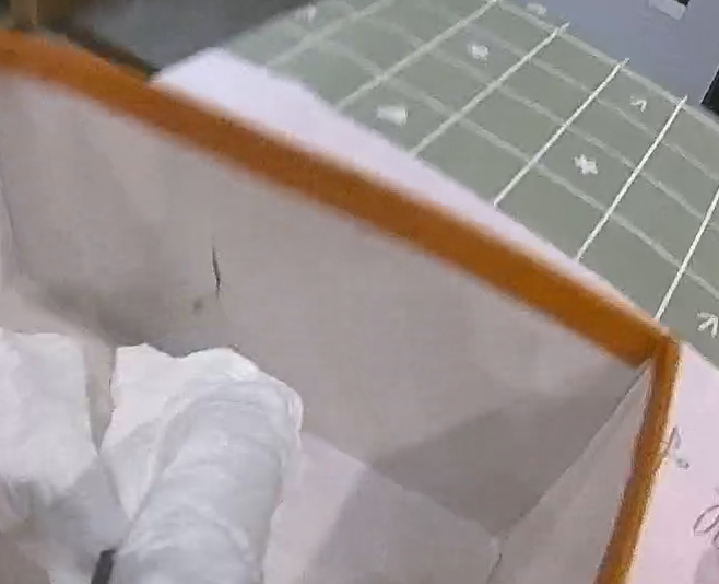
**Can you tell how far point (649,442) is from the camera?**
Approximately 0.17 m.

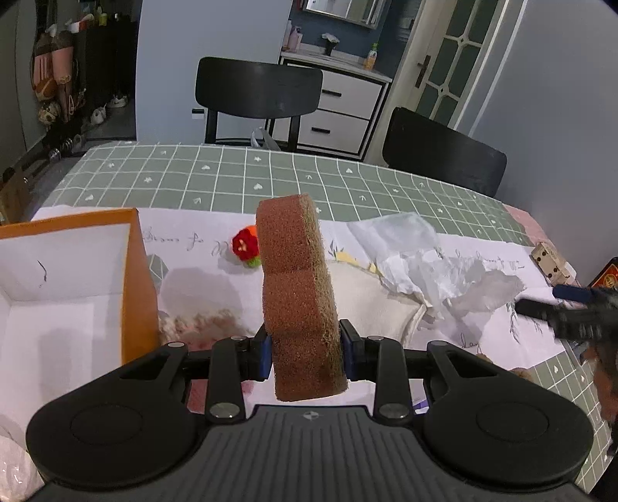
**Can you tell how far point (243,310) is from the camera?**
Approximately 0.30 m.

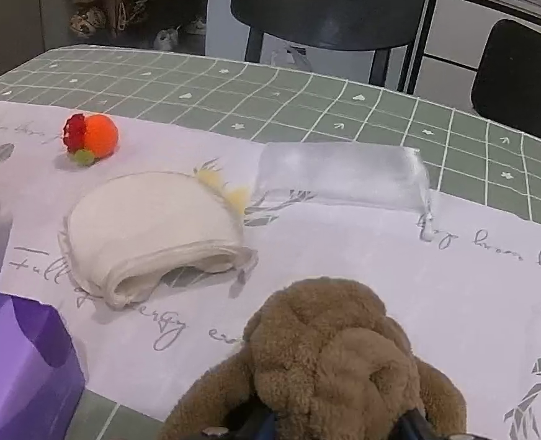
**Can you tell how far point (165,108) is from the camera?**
Approximately 0.52 m.

